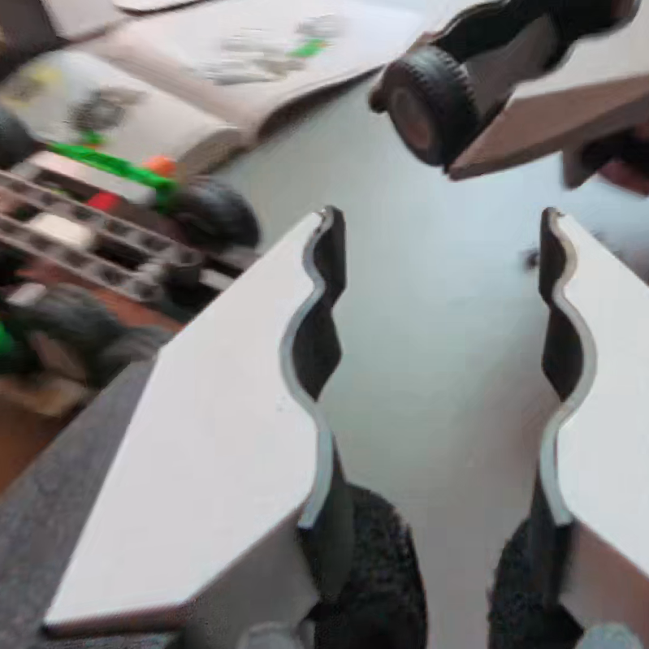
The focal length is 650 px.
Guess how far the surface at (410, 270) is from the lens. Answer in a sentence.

I'd estimate 308 millimeters.

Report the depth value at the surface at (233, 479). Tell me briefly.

80 millimeters or so.

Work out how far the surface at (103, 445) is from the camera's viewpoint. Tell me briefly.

About 87 millimeters.

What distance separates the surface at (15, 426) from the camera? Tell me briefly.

About 289 millimeters.

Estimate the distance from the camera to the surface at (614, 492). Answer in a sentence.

It's roughly 70 millimeters from the lens.

